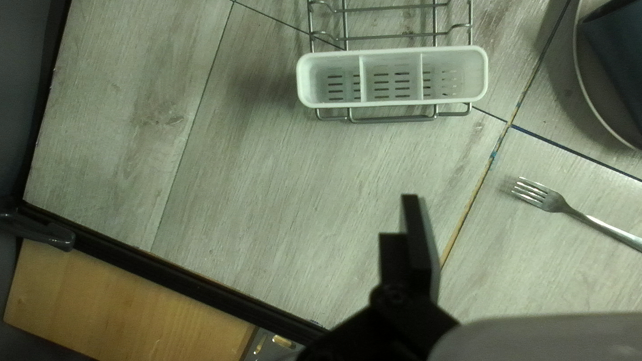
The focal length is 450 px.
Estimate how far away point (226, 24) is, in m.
0.472
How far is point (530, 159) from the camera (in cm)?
48.5
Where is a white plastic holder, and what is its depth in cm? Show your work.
Pixel: (410, 76)
Endpoints: (297, 80), (487, 73)
Apparent size = √((487 − 297)² + (80 − 73)²) = 190 px
Actual size ≈ 15.8 cm
Depth = focal length × actual size ÷ apparent size = 450 × 15.8 ÷ 190 = 37.4 cm
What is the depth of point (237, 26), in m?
0.471
